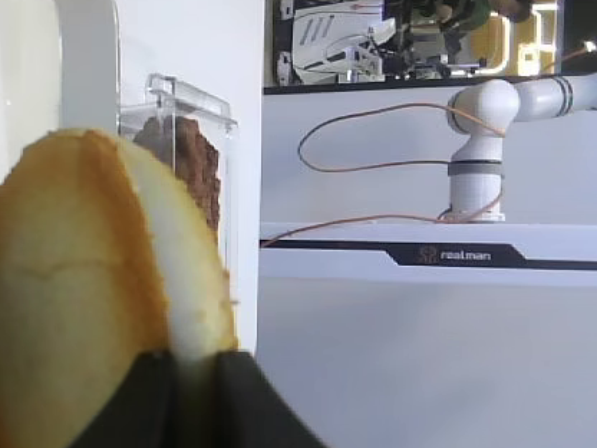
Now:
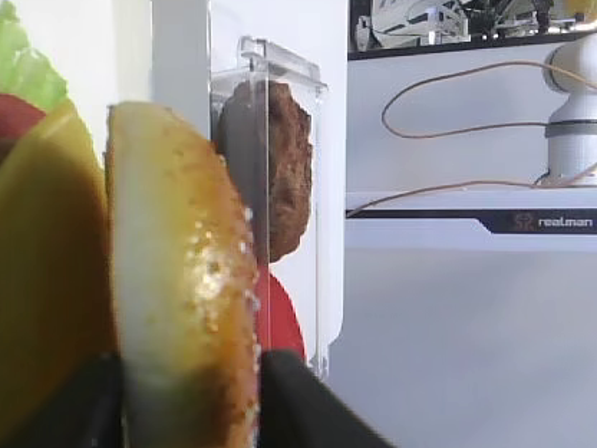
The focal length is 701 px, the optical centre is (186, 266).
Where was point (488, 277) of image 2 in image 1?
[397, 307]
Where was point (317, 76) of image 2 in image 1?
[228, 113]
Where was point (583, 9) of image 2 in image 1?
[487, 55]
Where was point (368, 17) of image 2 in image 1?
[288, 53]
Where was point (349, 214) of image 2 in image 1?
[265, 244]
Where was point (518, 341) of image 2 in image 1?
[425, 369]
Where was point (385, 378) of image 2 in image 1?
[300, 405]
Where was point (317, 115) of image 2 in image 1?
[226, 151]
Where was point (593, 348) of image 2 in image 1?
[493, 376]
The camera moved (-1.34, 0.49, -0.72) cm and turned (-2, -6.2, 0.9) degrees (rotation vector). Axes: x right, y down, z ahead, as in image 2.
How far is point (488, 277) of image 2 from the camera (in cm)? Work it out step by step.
Match in image 1: (397, 307)
Lens distortion: small
Without the rotation = (397, 307) rotated by (2, 6.2, -0.9) degrees = (483, 280)
Shift in x = 483 - 488 = -5 px, too small to triangulate
Depth ≈ 164.3 cm
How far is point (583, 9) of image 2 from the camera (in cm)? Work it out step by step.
Match in image 1: (487, 55)
Lens distortion: small
Without the rotation = (487, 55) rotated by (2, 6.2, -0.9) degrees = (582, 10)
Shift in x = 582 - 583 = -1 px, too small to triangulate
Depth ≈ 429.7 cm
